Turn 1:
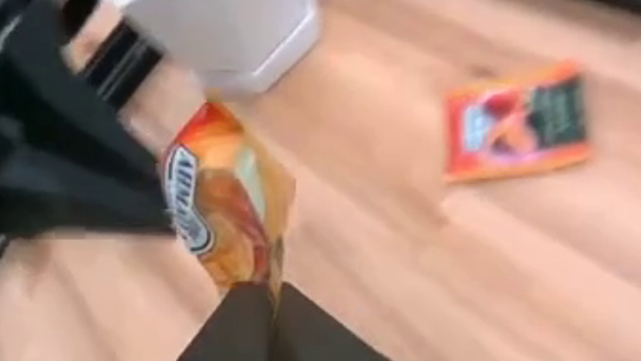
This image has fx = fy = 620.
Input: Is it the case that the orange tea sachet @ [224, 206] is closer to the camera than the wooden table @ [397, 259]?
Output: yes
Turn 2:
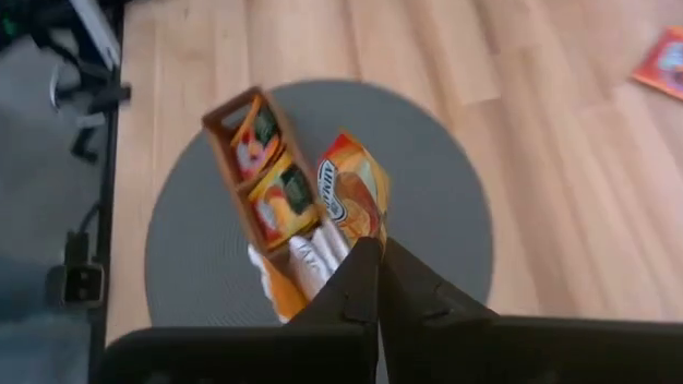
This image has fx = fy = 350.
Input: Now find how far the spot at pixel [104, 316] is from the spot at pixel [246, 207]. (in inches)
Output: 8.8 inches
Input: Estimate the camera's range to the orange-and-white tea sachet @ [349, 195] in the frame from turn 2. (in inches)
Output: 5.0 inches
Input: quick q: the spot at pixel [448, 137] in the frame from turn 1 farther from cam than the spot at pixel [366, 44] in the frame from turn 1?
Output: no
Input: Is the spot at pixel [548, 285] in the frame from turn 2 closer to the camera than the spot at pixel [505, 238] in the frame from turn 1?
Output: yes
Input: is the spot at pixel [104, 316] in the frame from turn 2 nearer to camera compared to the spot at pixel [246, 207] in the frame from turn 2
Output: no
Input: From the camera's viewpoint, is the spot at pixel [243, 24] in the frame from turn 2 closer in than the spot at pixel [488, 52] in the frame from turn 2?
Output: no
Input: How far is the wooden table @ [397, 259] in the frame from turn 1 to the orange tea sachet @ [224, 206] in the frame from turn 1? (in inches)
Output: 11.0 inches
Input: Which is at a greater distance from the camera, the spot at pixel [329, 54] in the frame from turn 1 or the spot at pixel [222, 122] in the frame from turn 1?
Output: the spot at pixel [329, 54] in the frame from turn 1
